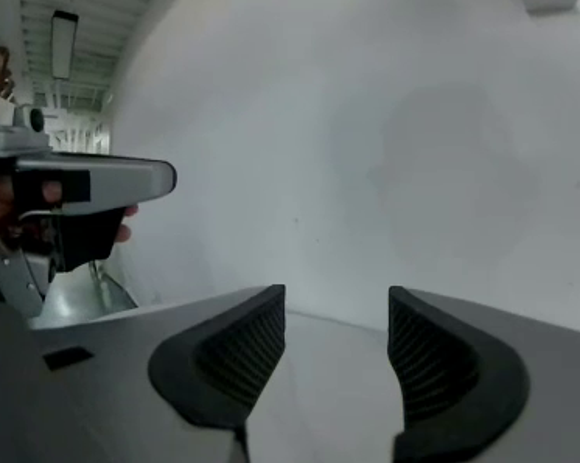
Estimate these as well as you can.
**Question:** Tell me the distance from the viewpoint to the white wall located at (462, 173). (in cm) No need to be exact. Number only.
**Answer:** 28

**Question:** Work out which of pixel (154, 131) and pixel (213, 10) is closer to the camera.
**Answer:** pixel (213, 10)

**Question:** How far apart are the white wall located at (462, 173) and pixel (524, 181) in real space, point to point (cm)? No need to be exact. Number only.
**Answer:** 9

**Question:** Pixel (499, 148) and pixel (391, 280): which one is nearer to the camera?
**Answer:** pixel (499, 148)

